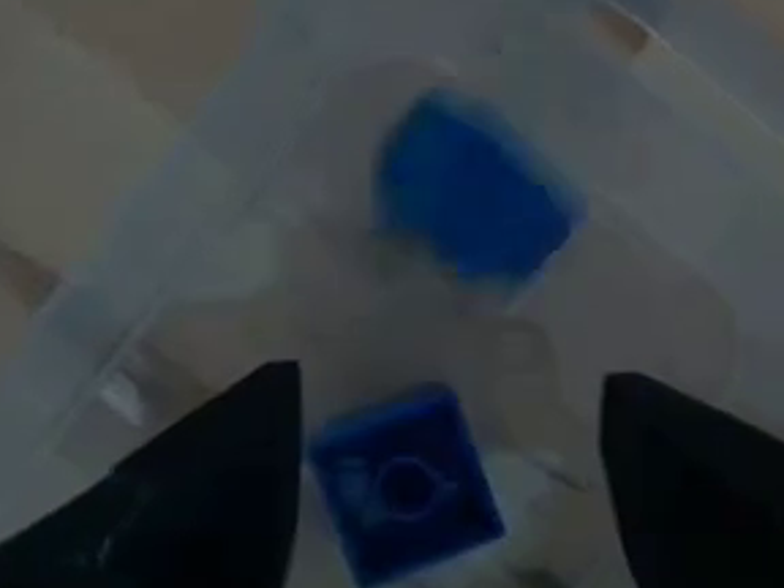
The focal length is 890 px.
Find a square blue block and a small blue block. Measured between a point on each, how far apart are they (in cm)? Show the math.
Square blue block: at (469, 197), depth ≈ 17.8 cm
Small blue block: at (409, 499), depth ≈ 17.8 cm
Offset across the image ≈ 6.2 cm
Depth offset = 17.8 − 17.8 = 0.0 cm
Straight-line distance = √(offset across the image² + depth offset²) = √(6.2² + 0.0²) = 6.2 cm
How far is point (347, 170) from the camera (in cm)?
20.5
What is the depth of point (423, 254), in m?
0.205
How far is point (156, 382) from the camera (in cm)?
20.2
